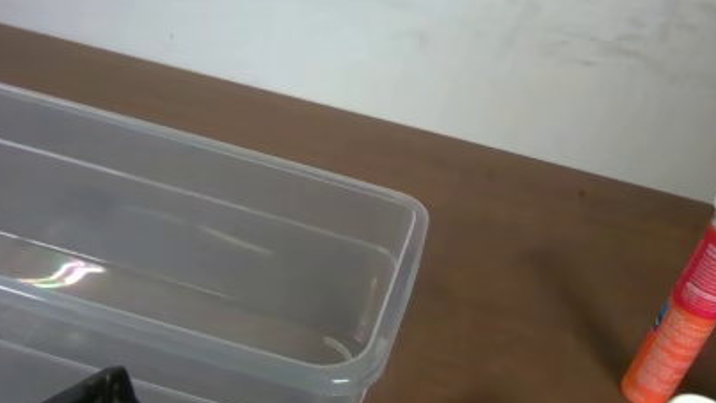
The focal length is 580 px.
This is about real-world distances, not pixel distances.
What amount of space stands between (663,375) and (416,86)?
383 millimetres

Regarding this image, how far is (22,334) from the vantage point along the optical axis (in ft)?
0.751

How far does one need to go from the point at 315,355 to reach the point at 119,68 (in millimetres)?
444

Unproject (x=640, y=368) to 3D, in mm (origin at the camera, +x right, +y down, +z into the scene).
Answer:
(165, 98, 322)

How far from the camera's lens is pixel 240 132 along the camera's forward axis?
55.0 centimetres

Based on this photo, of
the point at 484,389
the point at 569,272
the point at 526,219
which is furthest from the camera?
the point at 526,219

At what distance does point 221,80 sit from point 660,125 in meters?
0.468

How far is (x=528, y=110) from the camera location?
1.920 feet

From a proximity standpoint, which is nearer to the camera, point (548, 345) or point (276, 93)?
point (548, 345)

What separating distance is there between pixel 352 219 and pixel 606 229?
30.0 centimetres

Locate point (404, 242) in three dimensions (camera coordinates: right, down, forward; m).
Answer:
(0.022, 0.018, 0.263)

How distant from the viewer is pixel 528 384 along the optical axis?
330mm

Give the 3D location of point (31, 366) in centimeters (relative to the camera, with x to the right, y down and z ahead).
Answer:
(-12.7, 6.5, 23.9)

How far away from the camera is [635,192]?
0.571m

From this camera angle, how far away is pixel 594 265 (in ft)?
1.460

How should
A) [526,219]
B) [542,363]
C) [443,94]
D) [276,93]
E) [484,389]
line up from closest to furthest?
[484,389]
[542,363]
[526,219]
[443,94]
[276,93]

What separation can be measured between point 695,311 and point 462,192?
9.79 inches

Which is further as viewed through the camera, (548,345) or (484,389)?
(548,345)

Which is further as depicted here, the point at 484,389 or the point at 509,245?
the point at 509,245

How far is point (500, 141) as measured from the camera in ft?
2.001

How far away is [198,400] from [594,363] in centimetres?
24.6

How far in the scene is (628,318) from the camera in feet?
1.290

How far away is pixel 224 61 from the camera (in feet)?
2.145
